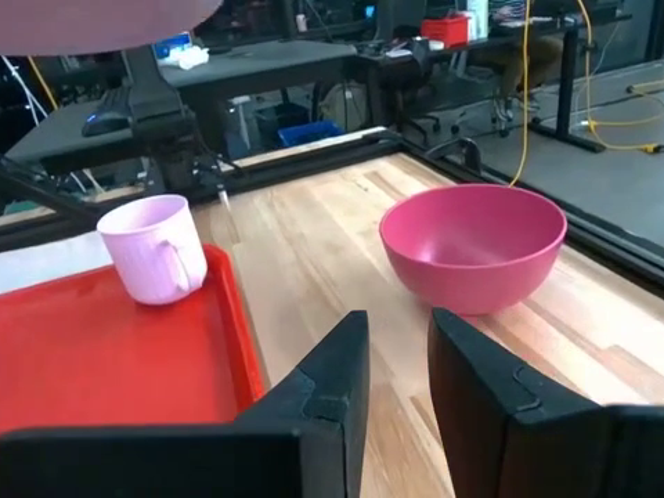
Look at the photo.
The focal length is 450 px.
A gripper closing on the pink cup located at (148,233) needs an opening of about 7.9 centimetres.
